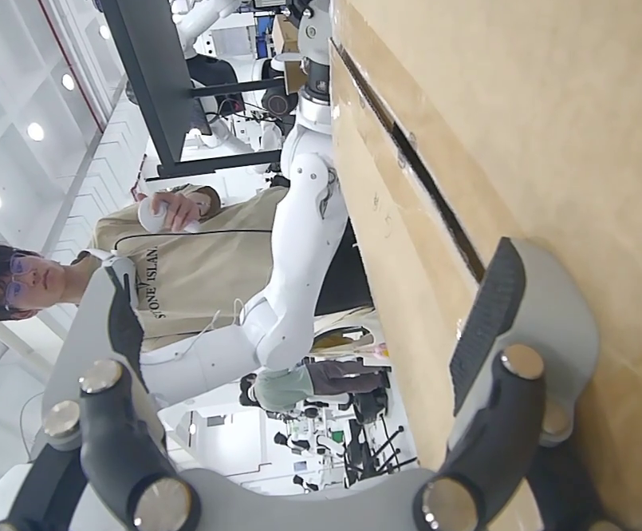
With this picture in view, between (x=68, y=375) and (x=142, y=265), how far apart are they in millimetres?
951

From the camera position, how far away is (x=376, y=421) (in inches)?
109.55

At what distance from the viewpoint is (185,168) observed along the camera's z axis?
736 mm

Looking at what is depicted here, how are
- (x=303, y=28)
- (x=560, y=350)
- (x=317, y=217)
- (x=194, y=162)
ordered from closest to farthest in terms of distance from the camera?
(x=560, y=350), (x=303, y=28), (x=317, y=217), (x=194, y=162)

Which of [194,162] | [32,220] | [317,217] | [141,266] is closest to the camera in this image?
[317,217]

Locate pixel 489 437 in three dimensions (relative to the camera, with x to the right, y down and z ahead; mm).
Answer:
(28, 29, 67)

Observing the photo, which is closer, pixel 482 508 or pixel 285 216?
pixel 482 508

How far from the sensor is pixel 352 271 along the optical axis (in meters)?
0.91

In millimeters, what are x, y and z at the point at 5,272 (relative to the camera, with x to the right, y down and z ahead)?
(-776, 25, 940)

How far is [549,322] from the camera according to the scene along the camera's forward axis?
80 millimetres

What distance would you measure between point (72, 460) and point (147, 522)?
0.107 ft

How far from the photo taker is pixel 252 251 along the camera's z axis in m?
0.92

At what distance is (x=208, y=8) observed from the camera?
1254mm

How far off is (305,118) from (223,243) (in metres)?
0.56

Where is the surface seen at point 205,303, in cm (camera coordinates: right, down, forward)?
(-27.7, 9.9, 93.3)

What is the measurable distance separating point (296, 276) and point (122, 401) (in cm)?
45.2

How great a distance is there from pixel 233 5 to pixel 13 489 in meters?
1.45

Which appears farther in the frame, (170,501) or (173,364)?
(173,364)

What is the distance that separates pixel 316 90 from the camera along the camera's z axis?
1.321ft

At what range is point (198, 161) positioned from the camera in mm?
747

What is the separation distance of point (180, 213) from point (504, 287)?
0.95 metres

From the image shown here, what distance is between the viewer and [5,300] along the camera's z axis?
0.95 m

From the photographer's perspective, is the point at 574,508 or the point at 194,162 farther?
the point at 194,162
